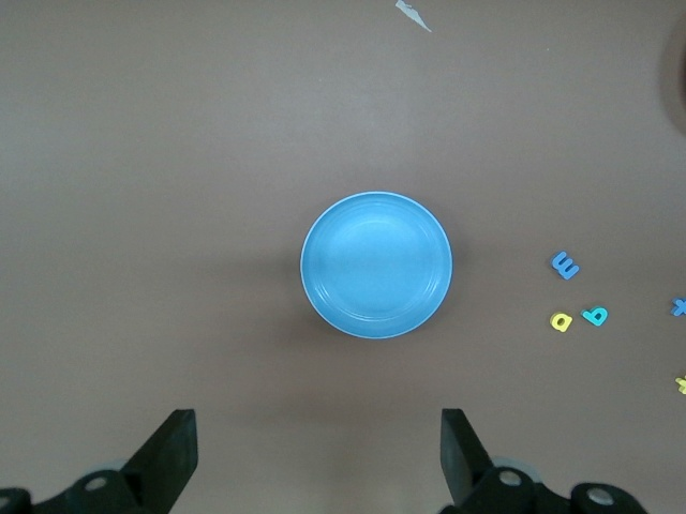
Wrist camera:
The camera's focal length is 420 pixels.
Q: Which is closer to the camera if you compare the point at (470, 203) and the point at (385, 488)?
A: the point at (470, 203)
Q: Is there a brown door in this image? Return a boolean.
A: false
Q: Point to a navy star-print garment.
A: no navy star-print garment visible
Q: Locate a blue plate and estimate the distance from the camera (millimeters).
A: (375, 265), 562 mm
